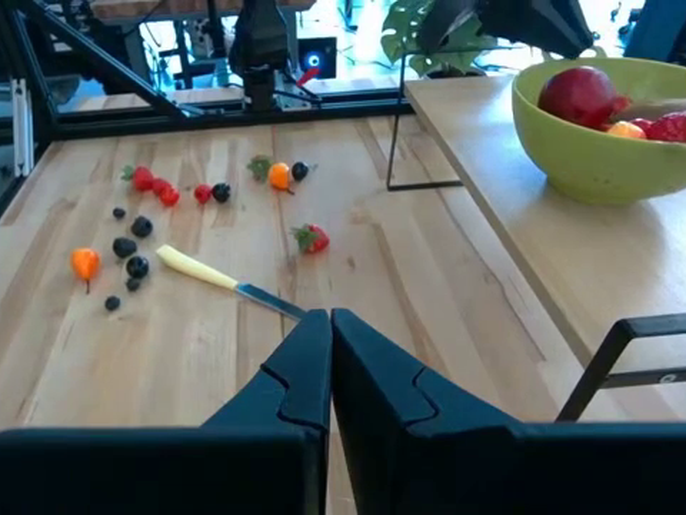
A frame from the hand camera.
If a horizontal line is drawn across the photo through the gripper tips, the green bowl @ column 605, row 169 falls above it.
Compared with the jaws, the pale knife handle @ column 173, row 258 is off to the left.
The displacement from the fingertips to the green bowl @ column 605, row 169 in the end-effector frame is 182 millimetres right, 6 millimetres up and 187 millimetres forward.
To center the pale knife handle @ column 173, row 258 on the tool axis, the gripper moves 142 millimetres left and 129 millimetres down.
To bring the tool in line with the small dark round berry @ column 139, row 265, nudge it left.
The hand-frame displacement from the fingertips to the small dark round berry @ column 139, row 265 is 175 millimetres left, 130 millimetres down and 368 millimetres forward.
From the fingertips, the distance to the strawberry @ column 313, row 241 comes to 409 millimetres.
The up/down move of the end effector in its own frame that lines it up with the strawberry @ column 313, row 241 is 111 millimetres down.
